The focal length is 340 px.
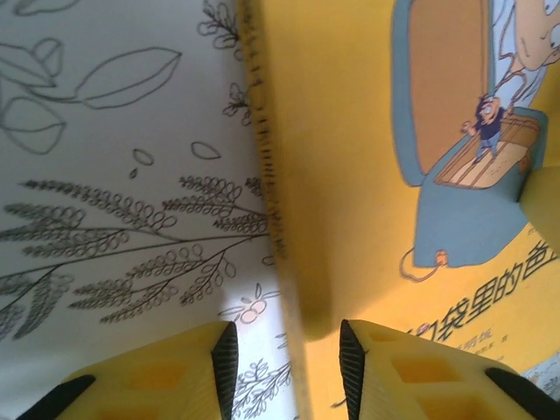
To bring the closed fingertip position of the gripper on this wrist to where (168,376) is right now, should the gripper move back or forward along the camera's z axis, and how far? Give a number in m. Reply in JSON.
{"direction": "back", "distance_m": 0.024}

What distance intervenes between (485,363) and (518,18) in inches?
3.54

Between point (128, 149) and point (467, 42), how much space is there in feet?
0.29

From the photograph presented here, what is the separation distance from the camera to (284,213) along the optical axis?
3.40 inches

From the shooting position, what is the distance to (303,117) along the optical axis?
0.08 meters

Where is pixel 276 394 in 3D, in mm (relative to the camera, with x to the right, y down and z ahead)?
(-2, 65, 119)

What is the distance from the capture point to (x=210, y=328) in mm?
85

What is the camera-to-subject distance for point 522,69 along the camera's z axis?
0.327ft

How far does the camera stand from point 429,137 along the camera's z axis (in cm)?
9.4

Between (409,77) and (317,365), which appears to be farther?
(317,365)

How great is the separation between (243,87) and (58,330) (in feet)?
0.22

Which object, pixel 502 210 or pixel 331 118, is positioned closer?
pixel 331 118

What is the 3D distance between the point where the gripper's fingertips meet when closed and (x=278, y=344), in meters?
0.02

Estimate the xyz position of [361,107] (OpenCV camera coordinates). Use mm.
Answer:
(19, -25, 83)

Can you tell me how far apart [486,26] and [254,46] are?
2.50 inches

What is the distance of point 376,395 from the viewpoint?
62 mm

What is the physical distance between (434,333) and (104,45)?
140 millimetres

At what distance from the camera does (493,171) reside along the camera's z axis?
11.1cm

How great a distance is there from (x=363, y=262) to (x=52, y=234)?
0.257 feet

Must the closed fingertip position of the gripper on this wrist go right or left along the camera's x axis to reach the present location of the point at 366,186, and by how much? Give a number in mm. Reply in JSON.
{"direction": "right", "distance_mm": 20}

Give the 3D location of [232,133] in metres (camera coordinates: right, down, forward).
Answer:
(-0.012, -0.018, 0.078)

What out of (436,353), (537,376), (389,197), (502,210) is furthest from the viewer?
(537,376)

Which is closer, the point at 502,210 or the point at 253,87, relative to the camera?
the point at 253,87

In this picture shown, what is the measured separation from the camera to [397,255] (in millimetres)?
106

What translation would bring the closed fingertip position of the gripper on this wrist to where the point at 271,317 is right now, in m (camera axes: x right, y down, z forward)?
(-0.005, -0.002, 0.011)

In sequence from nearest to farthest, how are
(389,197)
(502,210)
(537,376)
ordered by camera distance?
(389,197)
(502,210)
(537,376)

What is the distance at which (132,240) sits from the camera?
7.6 cm
